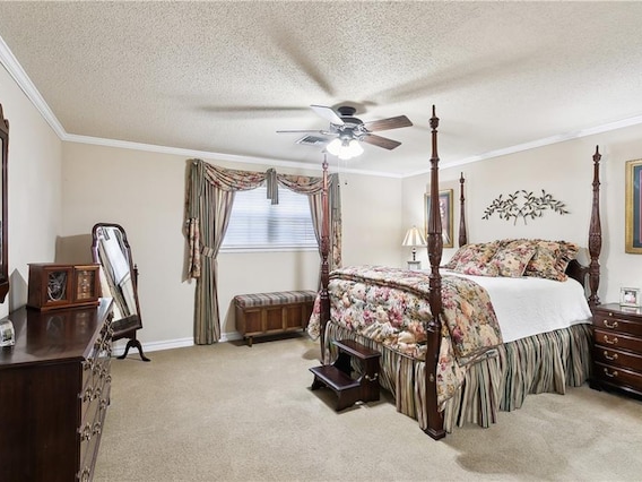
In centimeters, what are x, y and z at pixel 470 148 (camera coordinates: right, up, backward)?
(189, 116, -447)

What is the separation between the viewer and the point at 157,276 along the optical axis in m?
4.54

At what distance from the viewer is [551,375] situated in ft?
10.3

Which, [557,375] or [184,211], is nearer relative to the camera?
[557,375]

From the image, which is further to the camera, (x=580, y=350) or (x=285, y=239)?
(x=285, y=239)

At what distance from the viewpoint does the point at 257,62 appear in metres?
2.34

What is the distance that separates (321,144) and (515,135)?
2.13 metres

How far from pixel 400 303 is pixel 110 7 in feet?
8.48

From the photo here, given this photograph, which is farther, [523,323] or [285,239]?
[285,239]

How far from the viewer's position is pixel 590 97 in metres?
2.79

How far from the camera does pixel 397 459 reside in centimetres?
223

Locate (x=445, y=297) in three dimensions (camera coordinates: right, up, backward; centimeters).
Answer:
(91, -41, -261)

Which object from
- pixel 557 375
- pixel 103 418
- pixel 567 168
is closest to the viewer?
pixel 103 418

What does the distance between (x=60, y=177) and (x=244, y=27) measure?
3.16 meters

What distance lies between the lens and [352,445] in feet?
7.90

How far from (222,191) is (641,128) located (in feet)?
15.0

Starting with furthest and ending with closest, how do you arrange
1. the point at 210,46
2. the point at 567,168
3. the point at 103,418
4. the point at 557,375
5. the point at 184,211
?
the point at 184,211 → the point at 567,168 → the point at 557,375 → the point at 103,418 → the point at 210,46

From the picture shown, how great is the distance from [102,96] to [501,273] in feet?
13.1

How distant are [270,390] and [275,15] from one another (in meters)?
2.88

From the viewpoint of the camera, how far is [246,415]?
9.30 ft

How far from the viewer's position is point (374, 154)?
481cm

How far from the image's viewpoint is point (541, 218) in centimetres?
405

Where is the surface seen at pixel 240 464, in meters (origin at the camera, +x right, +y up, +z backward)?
(-0.49, -1.36, -2.24)
